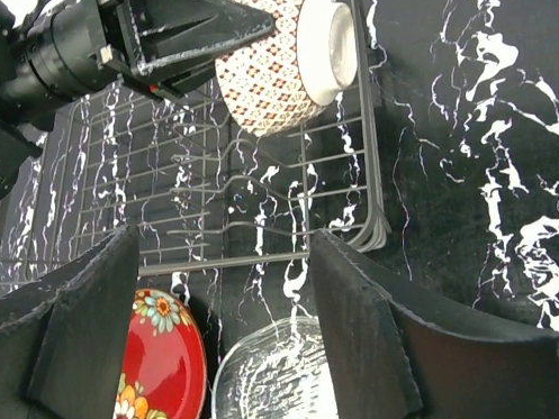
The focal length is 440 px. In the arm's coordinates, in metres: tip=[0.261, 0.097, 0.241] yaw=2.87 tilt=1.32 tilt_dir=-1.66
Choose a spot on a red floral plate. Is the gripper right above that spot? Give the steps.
Red floral plate: at (161, 389)
Spot straight below the gripper: (407, 302)
Error right in the picture ≈ -0.234 m
Error up in the picture ≈ -0.064 m
Picture right, in the arm's axes = (cos(yaw), sin(yaw)) = (cos(2.87), sin(2.87)) = (-0.963, 0.268)
Picture up, in the arm's axes = (-sin(yaw), cos(yaw)) = (-0.268, -0.963)
Move = error right × picture right + error up × picture up = -0.234 × (-0.963, 0.268) + (-0.064) × (-0.268, -0.963) = (0.242, -0.001) m
Goal = tip + move = (0.261, 0.097) + (0.242, -0.001) = (0.503, 0.096) m
Length of the move = √(0.242² + (-0.001)²) = 0.242 m
Lined up (within 0.02 m)? 0.242 ≥ 0.02, so no
